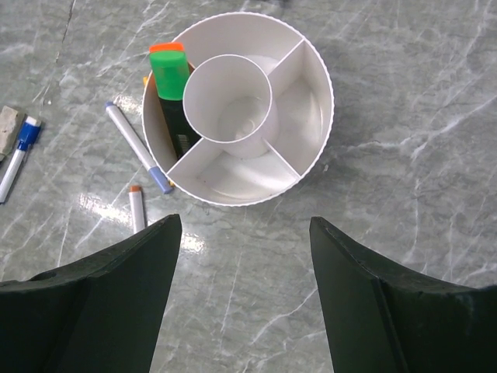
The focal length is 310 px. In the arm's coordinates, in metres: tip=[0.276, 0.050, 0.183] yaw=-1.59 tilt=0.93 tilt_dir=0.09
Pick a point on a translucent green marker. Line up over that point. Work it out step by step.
Translucent green marker: pixel (168, 57)
Where the gripper would land: (274, 209)
Error right in the picture ~ -0.064 m
Error up in the picture ~ 0.109 m
Picture right, in the arm's axes = (cos(yaw), sin(yaw)) = (cos(-1.59), sin(-1.59)) = (-0.019, -1.000)
Picture up, in the arm's axes = (-sin(yaw), cos(yaw)) = (1.000, -0.019)
Move = error right * picture right + error up * picture up = -0.064 * (-0.019, -1.000) + 0.109 * (1.000, -0.019) = (0.110, 0.062) m
Goal = tip + move = (0.276, 0.050) + (0.110, 0.062) = (0.386, 0.112) m
Distance to move = sqrt(0.110**2 + 0.062**2) = 0.126 m
Lined up before the move (within 0.02 m)? 0.126 >= 0.02, so no
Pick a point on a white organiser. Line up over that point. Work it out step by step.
White organiser: pixel (258, 102)
Where the gripper would land: (274, 209)
Error right in the picture ~ -0.014 m
Error up in the picture ~ 0.105 m
Picture right, in the arm's axes = (cos(yaw), sin(yaw)) = (cos(-1.59), sin(-1.59)) = (-0.019, -1.000)
Picture up, in the arm's axes = (-sin(yaw), cos(yaw)) = (1.000, -0.019)
Move = error right * picture right + error up * picture up = -0.014 * (-0.019, -1.000) + 0.105 * (1.000, -0.019) = (0.105, 0.012) m
Goal = tip + move = (0.276, 0.050) + (0.105, 0.012) = (0.381, 0.062) m
Distance to move = sqrt(0.105**2 + 0.012**2) = 0.106 m
Lined up before the move (within 0.02 m)? 0.106 >= 0.02, so no
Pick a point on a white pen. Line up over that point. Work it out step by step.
White pen: pixel (112, 110)
Where the gripper would land: (274, 209)
Error right in the picture ~ -0.179 m
Error up in the picture ~ 0.108 m
Picture right, in the arm's axes = (cos(yaw), sin(yaw)) = (cos(-1.59), sin(-1.59)) = (-0.019, -1.000)
Picture up, in the arm's axes = (-sin(yaw), cos(yaw)) = (1.000, -0.019)
Move = error right * picture right + error up * picture up = -0.179 * (-0.019, -1.000) + 0.108 * (1.000, -0.019) = (0.111, 0.177) m
Goal = tip + move = (0.276, 0.050) + (0.111, 0.177) = (0.387, 0.227) m
Distance to move = sqrt(0.111**2 + 0.177**2) = 0.209 m
Lined up before the move (within 0.02 m)? 0.209 >= 0.02, so no
